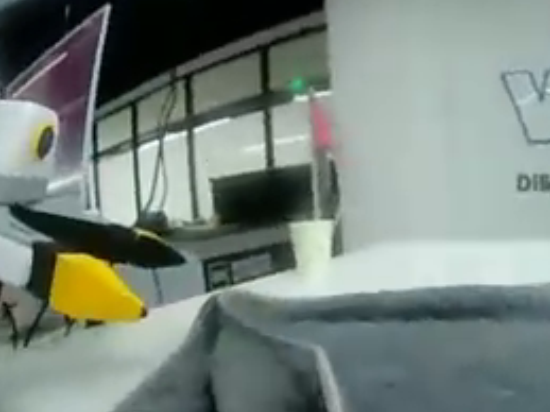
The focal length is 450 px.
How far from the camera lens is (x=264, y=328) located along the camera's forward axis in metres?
0.34

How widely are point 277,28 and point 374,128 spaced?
166.9cm

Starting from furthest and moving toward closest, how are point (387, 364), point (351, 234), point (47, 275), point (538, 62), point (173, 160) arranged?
point (173, 160)
point (351, 234)
point (538, 62)
point (387, 364)
point (47, 275)

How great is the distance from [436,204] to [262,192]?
173.2 centimetres

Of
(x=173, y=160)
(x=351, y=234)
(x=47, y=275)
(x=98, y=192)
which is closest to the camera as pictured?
(x=47, y=275)

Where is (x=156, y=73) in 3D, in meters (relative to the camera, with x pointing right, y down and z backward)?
(-1.364, -1.529, -4.856)

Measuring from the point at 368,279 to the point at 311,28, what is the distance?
138.29 inches

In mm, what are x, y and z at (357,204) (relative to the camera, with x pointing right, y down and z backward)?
(536, -10, -2900)

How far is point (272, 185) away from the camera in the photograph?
390.0 cm

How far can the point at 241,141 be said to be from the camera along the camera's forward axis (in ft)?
14.04

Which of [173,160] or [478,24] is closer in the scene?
[478,24]

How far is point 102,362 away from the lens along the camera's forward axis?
358 millimetres

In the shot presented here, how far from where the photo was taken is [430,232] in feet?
8.70

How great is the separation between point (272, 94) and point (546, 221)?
2.60 metres

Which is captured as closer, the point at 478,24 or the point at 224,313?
the point at 224,313

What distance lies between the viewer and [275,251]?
2.91 meters

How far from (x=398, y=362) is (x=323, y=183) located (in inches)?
101.35

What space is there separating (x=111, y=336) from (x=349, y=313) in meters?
0.26

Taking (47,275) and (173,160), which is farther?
(173,160)

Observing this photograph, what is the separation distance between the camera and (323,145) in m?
2.77

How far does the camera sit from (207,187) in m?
4.56

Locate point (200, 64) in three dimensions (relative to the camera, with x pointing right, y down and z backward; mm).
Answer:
(-789, -1475, -4483)

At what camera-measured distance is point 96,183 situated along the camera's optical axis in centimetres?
574.2
